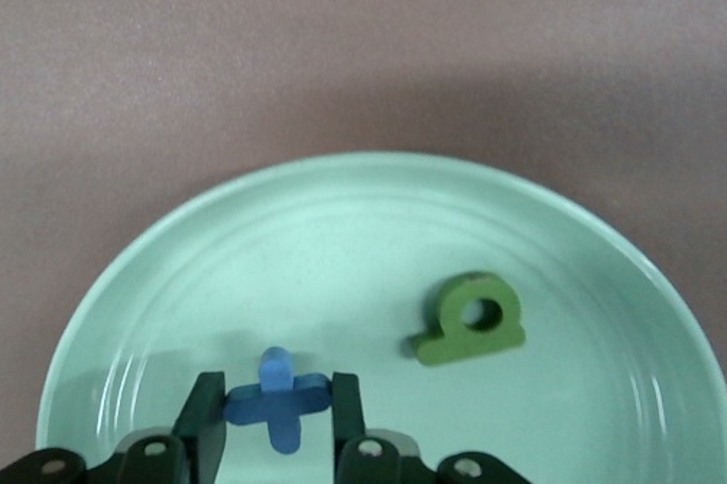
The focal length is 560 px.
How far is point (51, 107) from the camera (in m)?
0.174
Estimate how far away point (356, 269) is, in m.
0.172
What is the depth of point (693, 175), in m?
0.167
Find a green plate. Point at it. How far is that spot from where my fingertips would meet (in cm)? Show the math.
Where the fingertips would meet: pixel (275, 425), depth ~ 16.4 cm
Green plate: pixel (317, 257), depth ~ 17.1 cm
Ahead = object depth - fingertip depth = 17.1 - 16.4 = 0.7 cm
Right of the fingertips ~ 1.2 cm
Down from the fingertips ~ -4.9 cm
Distance = sqrt(ahead**2 + right**2 + down**2) = sqrt(0.7**2 + 1.2**2 + (-4.9)**2) = 5.1 cm
